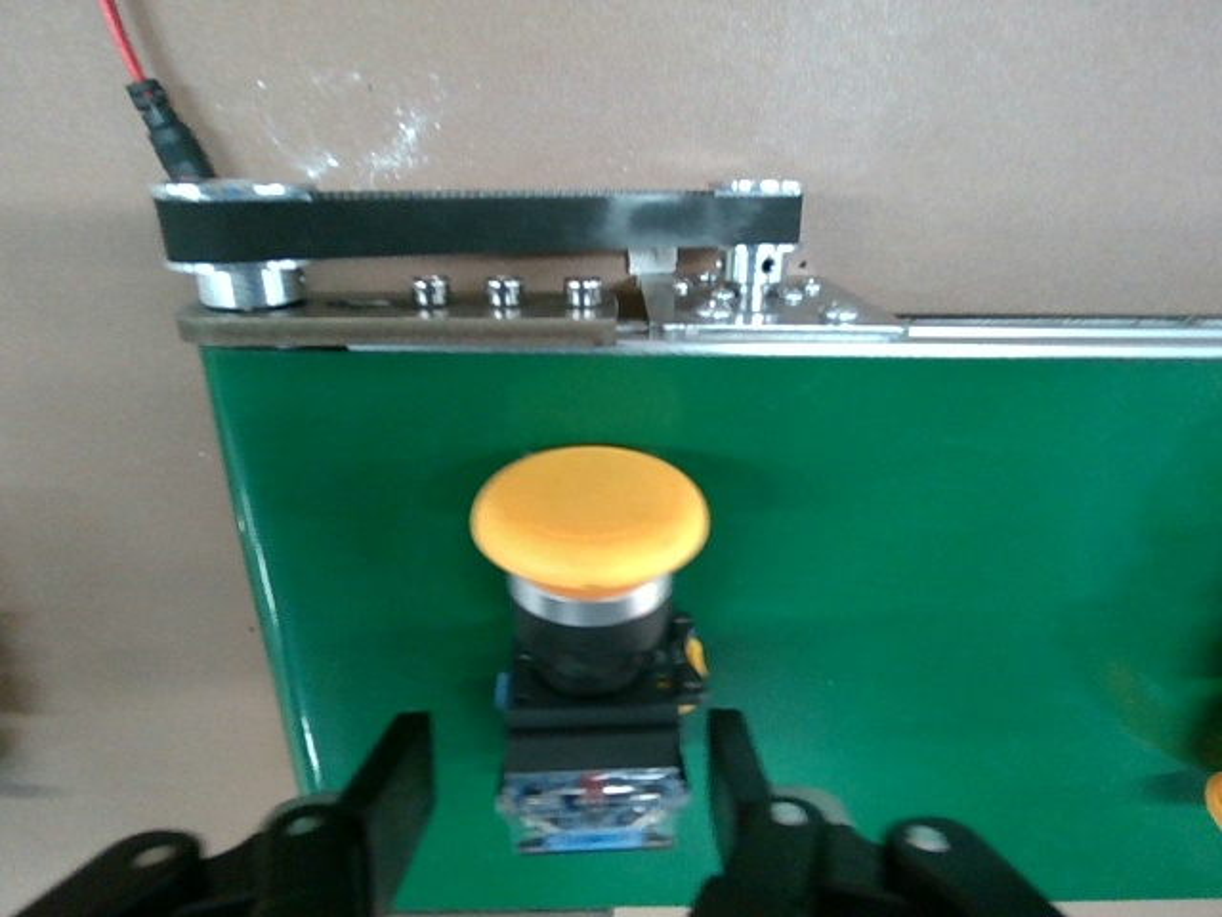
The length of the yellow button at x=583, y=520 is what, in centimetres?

4.4 cm

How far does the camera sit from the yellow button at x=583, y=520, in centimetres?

13.1 cm

